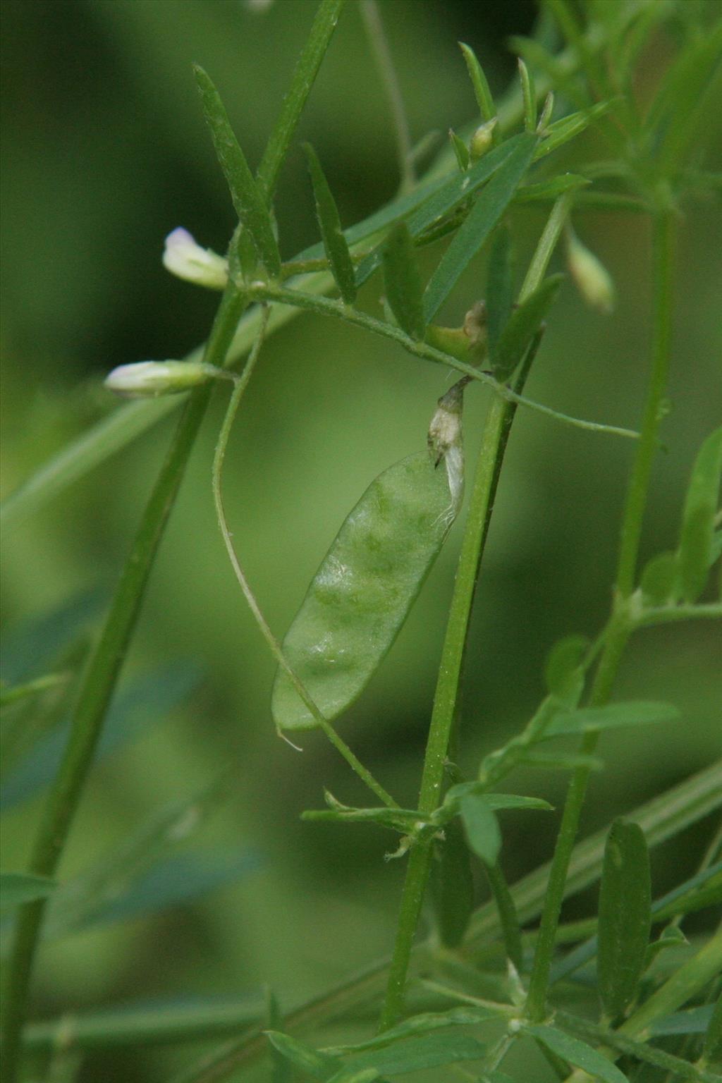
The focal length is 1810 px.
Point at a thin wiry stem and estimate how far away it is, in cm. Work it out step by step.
Position in the image: (247, 585)
Edge pixels: (264, 312), (390, 806)
Size in the image = √((390 - 264)² + (806 - 312)²) = 510 px
True size ≈ 1.9 cm
Distance from the camera = focal length · true size / size in the image = 1810 · 1.9 / 510 = 6.7 cm
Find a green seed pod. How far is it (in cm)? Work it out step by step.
Position in the image: (366, 586)
Edge pixels: (286, 729), (459, 408)
Size in the image = √((459 - 286)² + (729 - 408)²) = 365 px
True size ≈ 1.4 cm
Distance from the camera = focal length · true size / size in the image = 1810 · 1.4 / 365 = 6.9 cm
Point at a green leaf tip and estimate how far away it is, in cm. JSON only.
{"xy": [238, 175], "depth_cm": 6.6}
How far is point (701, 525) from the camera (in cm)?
5.9
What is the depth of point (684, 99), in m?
0.055
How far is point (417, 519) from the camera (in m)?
0.068
